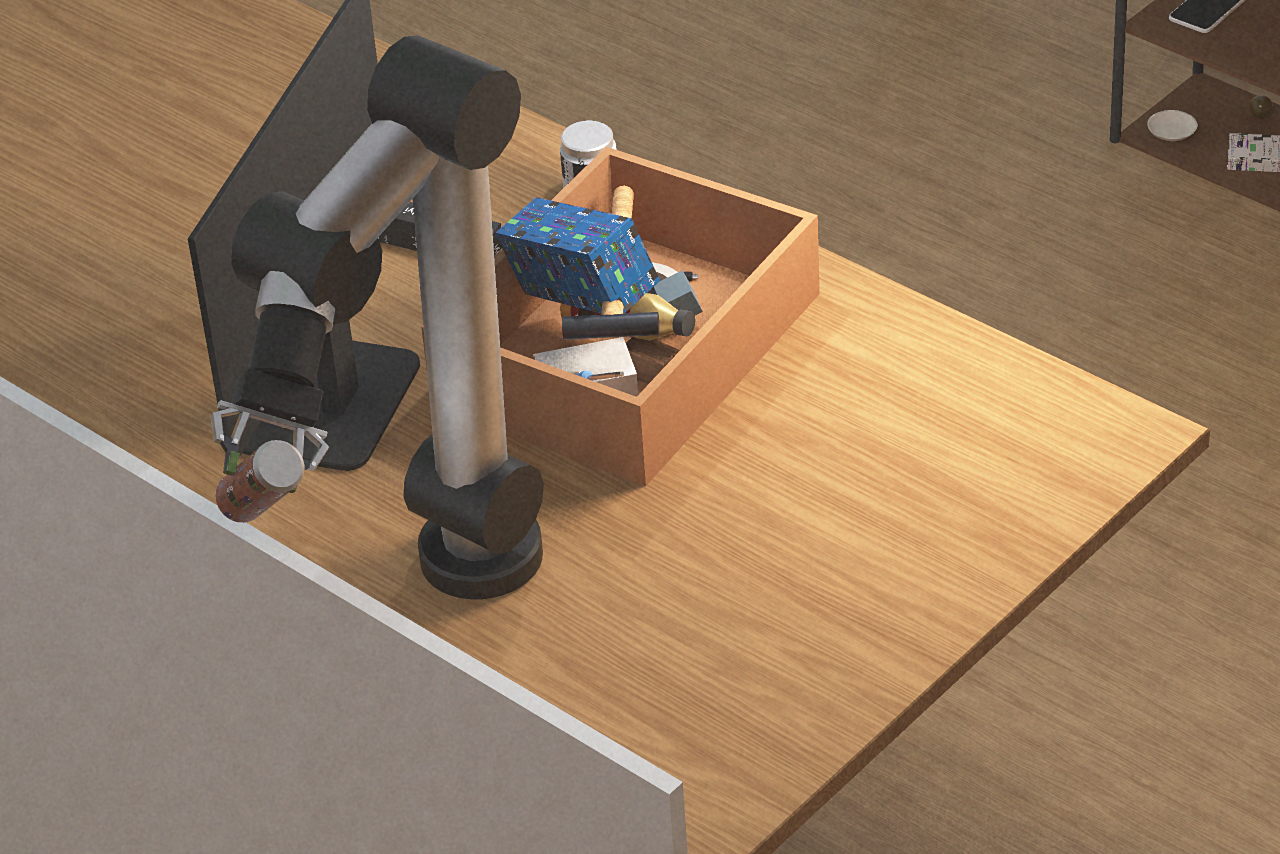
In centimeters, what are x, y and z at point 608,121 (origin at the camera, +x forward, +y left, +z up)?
(582.8, 5.5, 53.5)

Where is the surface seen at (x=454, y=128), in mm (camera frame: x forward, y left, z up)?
(3277, 183, 294)

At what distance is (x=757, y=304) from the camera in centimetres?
391.0

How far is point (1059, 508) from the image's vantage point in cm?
373.8

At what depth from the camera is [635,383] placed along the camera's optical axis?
12.704 feet

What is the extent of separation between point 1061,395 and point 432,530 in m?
0.759

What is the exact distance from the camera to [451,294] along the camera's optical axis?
135.62 inches

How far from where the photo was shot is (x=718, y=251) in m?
4.090

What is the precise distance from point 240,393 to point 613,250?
2.107ft

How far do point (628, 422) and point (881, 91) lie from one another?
2.219 meters

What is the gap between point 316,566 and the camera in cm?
344.0

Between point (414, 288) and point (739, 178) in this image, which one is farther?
point (739, 178)

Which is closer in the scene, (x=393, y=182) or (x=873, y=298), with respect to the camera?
(x=393, y=182)

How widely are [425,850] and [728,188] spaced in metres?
0.933

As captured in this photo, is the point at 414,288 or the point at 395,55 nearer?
the point at 395,55

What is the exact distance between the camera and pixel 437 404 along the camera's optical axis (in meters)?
3.550

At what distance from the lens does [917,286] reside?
5429mm
